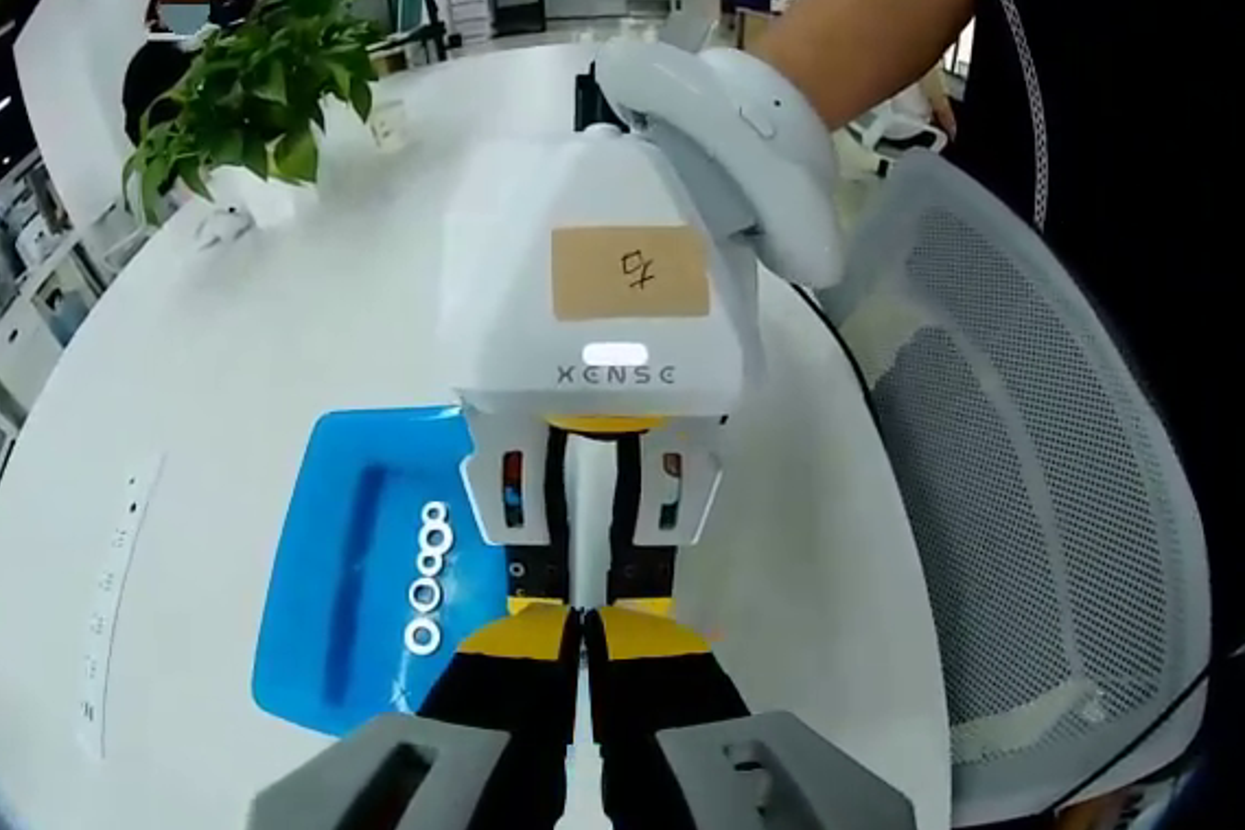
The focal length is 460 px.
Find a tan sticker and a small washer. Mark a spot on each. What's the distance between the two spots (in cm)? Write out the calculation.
Tan sticker: pixel (611, 274), depth ≈ 7.1 cm
Small washer: pixel (419, 647), depth ≈ 19.8 cm
Difference in the image plane ≈ 16.9 cm
Depth difference = 19.8 − 7.1 = 12.7 cm
Straight-line distance = √(difference in the image plane² + depth difference²) = √(16.9² + 12.7²) = 21.1 cm
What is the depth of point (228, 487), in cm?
26.5
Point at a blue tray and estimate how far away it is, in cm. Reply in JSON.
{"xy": [335, 664], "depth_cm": 19.0}
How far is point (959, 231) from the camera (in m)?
0.232
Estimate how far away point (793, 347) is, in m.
0.316
